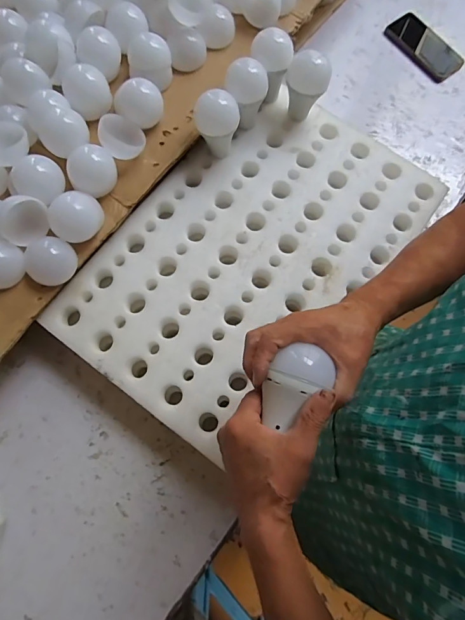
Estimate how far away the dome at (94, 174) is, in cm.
54.8
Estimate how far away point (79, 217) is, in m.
0.501
